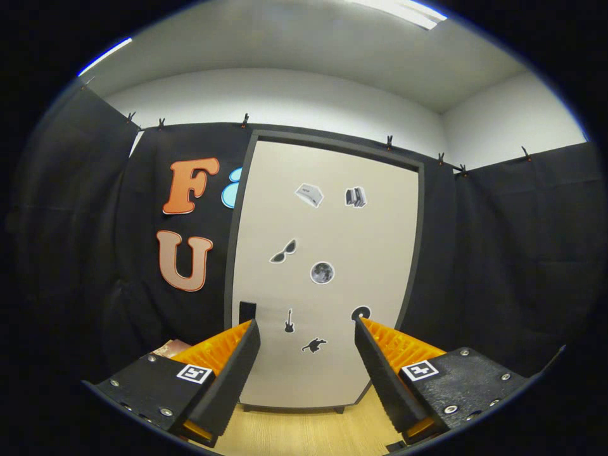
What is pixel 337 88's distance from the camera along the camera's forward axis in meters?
1.335

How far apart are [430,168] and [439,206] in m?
0.282

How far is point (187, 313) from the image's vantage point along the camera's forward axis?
768 millimetres

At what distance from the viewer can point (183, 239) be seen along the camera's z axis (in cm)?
80.8

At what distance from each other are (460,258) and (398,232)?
1002 millimetres

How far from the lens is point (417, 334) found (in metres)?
0.885

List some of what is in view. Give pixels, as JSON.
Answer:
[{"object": "shut shoe cabinet door", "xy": [328, 266]}, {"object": "dark handle", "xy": [247, 311]}, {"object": "wooden floor", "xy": [303, 434]}]

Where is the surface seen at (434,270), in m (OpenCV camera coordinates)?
(0.708, 0.255, 0.944)

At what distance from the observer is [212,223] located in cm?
83.1

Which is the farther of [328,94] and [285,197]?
[328,94]

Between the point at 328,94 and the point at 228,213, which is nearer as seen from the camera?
the point at 228,213

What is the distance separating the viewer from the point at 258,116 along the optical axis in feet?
3.946

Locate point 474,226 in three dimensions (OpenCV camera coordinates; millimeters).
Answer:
(967, -24, 893)

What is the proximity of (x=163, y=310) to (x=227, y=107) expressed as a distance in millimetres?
1503

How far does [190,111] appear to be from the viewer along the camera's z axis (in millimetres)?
1134

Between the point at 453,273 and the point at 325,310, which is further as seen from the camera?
the point at 453,273

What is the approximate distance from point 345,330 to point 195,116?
1640 mm

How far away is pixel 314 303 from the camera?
281 mm
